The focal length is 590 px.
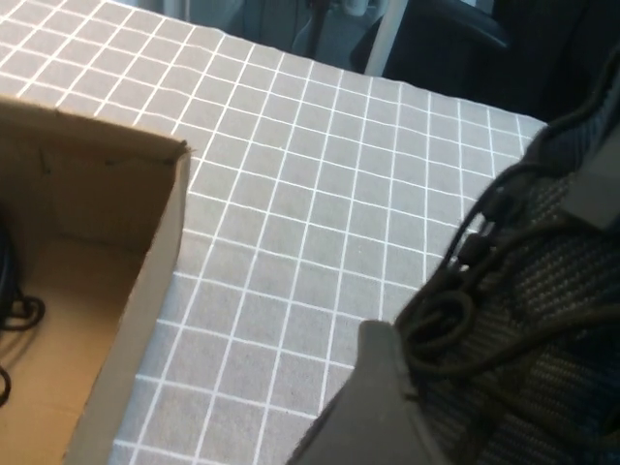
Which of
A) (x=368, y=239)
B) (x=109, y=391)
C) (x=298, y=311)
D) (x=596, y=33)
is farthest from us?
(x=596, y=33)

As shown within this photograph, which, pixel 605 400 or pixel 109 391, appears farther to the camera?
pixel 109 391

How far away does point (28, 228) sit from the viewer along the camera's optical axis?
477 mm

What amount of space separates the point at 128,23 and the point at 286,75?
0.201 m

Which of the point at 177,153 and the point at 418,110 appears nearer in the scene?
the point at 177,153

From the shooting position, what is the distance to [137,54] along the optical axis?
0.679 m

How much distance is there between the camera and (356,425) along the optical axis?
71 millimetres

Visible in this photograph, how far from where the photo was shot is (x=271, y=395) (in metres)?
0.435

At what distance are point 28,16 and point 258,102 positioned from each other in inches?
11.28

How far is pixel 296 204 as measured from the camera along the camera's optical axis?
1.871 ft

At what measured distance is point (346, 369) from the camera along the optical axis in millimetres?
461

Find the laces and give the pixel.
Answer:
[554, 326]

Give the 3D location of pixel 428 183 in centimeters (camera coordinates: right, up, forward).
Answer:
(13.1, 6.7, 63.1)

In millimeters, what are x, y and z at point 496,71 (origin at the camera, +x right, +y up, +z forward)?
(387, 356, 1209)

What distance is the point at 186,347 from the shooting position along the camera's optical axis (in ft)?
1.468

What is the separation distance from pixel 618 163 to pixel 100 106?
550mm

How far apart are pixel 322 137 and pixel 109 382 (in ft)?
1.299

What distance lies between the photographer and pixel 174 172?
42.3 centimetres
